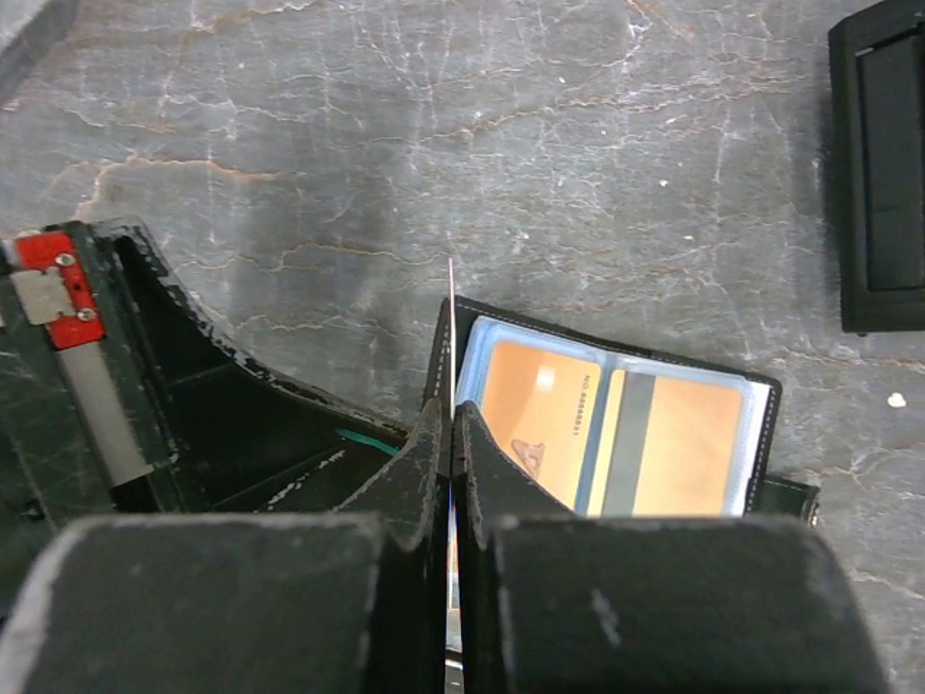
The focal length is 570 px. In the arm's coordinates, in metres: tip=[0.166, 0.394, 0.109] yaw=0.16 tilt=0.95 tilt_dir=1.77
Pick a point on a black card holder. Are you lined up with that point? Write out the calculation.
Black card holder: at (772, 495)
Going straight down, the gripper lands at: (465, 403)
Gap right in the image ≈ 0.130 m
Gap up in the image ≈ -0.040 m
Image right, in the arm's axes = (cos(yaw), sin(yaw)) = (cos(0.16), sin(0.16)) = (0.987, 0.159)
Image up, in the arm's axes = (-sin(yaw), cos(yaw)) = (-0.159, 0.987)
Move = gap right × image right + gap up × image up = 0.130 × (0.987, 0.159) + (-0.040) × (-0.159, 0.987) = (0.135, -0.019) m
Target = tip + move = (0.166, 0.394) + (0.135, -0.019) = (0.301, 0.375) m
Length of the move = √(0.135² + (-0.019)²) = 0.136 m
Lined up (within 0.02 m)? 0.136 ≥ 0.02, so no
